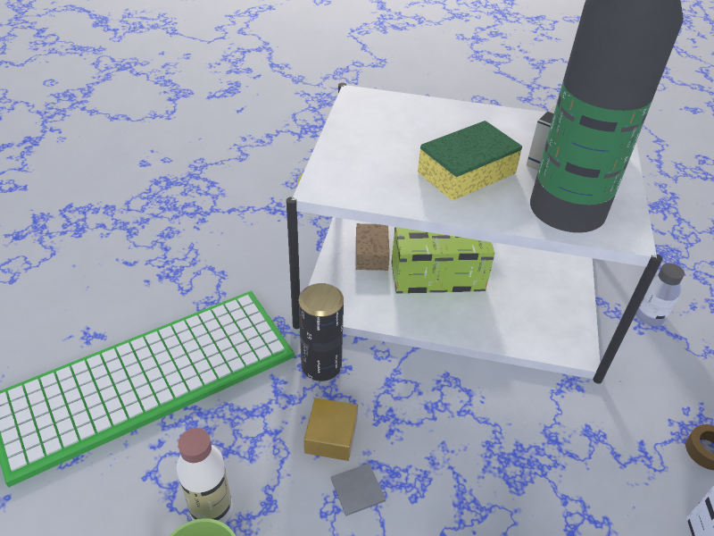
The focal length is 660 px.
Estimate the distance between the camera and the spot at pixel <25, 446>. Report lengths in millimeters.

About 753 millimeters.

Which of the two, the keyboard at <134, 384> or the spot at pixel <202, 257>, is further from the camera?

The spot at pixel <202, 257> is the farther one.

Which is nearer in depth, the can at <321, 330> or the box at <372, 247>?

The closer one is the can.

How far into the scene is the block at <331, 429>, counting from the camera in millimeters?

Around 765 millimeters.

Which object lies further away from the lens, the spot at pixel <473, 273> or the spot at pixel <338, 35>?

Looks like the spot at pixel <338, 35>.

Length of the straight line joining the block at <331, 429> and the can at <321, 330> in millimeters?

Roughly 114 millimeters.

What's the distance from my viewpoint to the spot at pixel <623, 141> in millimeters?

Approximately 657 millimeters.

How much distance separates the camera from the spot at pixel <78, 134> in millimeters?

Its depth is about 1230 millimeters.

